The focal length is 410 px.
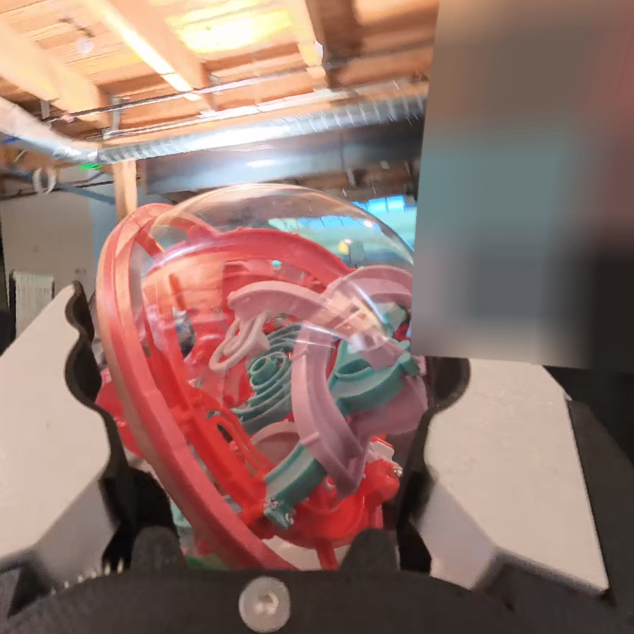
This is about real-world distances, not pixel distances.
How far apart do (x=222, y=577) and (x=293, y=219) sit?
14.1 cm

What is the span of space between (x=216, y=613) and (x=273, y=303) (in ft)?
0.327

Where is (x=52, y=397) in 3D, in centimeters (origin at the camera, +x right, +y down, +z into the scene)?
(-5.3, 1.6, 7.7)

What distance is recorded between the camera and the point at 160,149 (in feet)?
13.923

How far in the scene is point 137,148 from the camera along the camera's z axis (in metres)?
4.258

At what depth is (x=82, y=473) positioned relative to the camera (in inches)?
2.53

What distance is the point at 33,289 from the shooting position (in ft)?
5.576

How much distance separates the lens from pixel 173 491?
0.333 ft

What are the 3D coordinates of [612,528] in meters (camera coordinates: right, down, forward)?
(0.042, 0.031, 0.066)

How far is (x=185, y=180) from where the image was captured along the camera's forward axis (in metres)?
4.776

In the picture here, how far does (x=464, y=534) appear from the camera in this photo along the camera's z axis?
6.5 centimetres

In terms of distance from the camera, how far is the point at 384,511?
13.8 centimetres

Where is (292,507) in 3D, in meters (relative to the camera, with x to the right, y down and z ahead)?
(-0.008, 0.052, 0.113)

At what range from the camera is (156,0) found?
10.415ft
